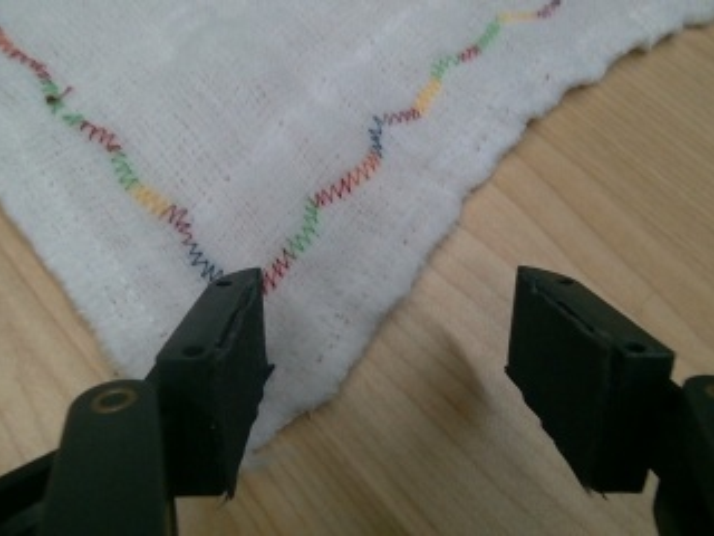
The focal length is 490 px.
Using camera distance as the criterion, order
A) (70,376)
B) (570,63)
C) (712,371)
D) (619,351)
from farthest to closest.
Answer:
(570,63) → (712,371) → (70,376) → (619,351)

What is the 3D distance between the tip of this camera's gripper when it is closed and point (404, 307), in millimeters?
10

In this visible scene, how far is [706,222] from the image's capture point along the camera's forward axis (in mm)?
144

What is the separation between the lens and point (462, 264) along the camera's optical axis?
0.127 meters

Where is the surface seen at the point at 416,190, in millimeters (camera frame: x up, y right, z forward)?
(21, 16, 133)

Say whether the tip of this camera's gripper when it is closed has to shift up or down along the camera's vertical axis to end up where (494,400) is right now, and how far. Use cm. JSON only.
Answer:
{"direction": "down", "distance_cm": 2.5}

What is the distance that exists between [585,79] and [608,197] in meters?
0.043

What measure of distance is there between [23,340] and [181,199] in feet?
0.156

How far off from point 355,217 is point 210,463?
0.250 ft

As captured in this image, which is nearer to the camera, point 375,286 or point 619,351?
point 619,351

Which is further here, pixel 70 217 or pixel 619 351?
pixel 70 217

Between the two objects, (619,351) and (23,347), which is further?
(23,347)

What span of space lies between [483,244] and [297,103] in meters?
0.065

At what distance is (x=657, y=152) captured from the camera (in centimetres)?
15.1

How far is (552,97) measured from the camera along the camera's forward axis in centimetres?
15.2

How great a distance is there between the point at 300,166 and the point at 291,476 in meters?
0.077

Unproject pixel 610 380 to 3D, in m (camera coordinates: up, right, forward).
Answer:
(-0.015, 0.035, 0.067)

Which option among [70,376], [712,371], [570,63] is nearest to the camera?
[70,376]

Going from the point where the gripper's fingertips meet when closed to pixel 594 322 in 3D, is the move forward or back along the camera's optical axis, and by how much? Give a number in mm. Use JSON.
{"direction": "back", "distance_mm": 40}

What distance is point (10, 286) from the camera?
0.355 feet

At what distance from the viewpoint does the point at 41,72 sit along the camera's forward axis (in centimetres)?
13.0

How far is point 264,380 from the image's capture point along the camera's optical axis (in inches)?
4.05

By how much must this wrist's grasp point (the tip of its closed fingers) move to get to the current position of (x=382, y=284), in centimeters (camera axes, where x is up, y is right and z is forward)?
(0.2, 0.0, 0.9)

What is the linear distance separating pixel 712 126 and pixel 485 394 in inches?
4.80

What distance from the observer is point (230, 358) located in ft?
0.229

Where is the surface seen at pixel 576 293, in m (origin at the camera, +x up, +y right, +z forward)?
(-0.004, 0.037, 0.083)

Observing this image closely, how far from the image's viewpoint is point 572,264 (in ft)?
0.433
